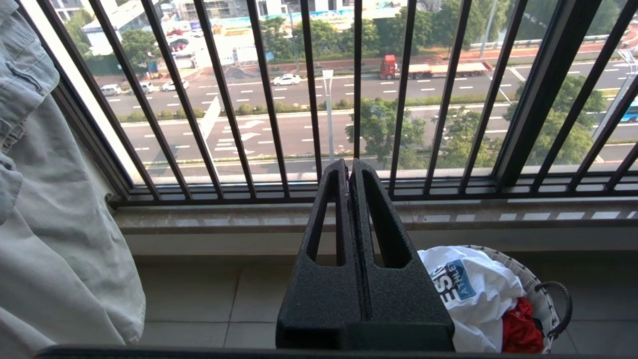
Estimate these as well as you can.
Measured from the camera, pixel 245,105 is 1.094 m away.
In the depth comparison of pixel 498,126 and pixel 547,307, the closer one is pixel 547,307.
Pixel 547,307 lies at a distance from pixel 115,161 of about 1.518 m.
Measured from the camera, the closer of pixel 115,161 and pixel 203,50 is pixel 203,50.
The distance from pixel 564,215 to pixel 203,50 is 1.343 m.
